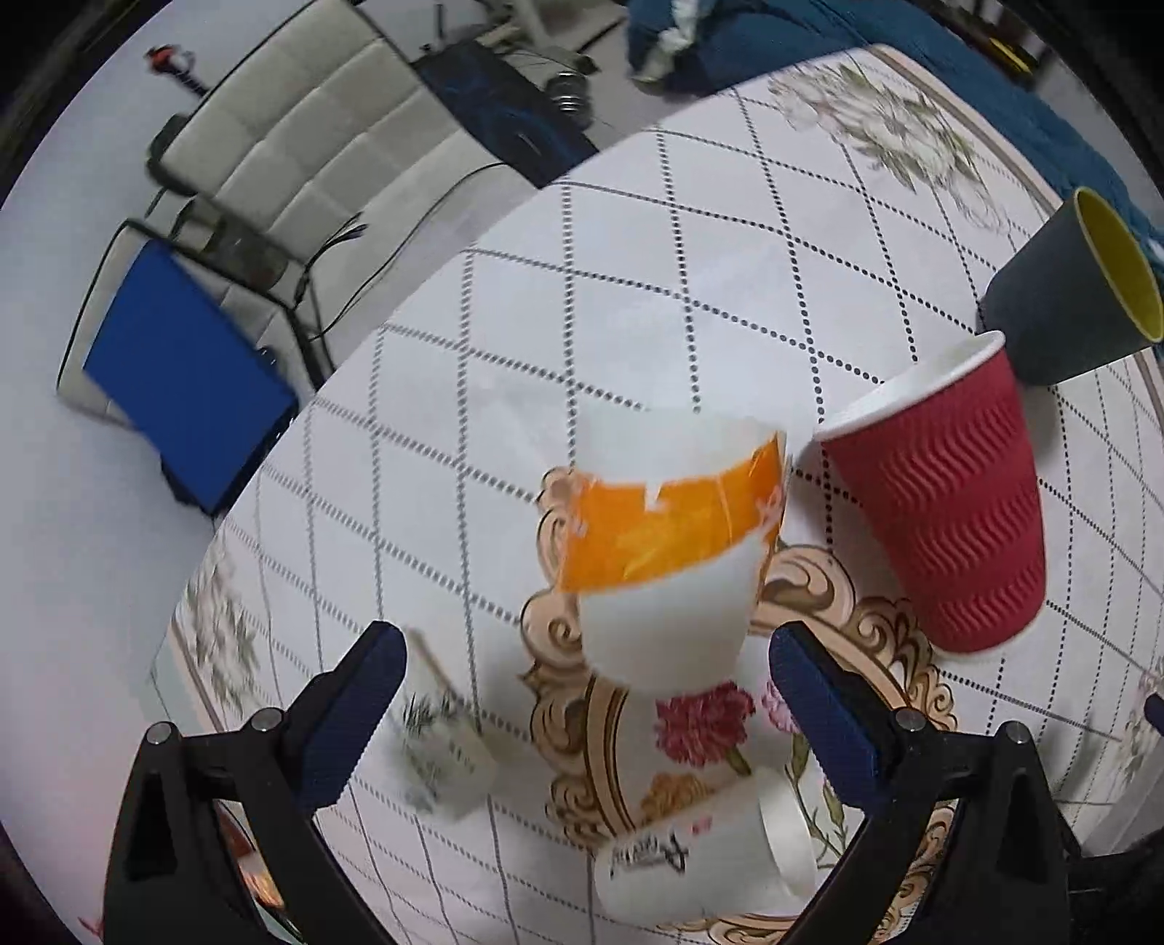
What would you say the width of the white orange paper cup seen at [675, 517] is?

2.5 in

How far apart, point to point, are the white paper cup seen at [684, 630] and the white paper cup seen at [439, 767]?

5.0 in

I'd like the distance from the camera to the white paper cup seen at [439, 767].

6.3 in

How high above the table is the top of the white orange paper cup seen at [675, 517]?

2.9 in

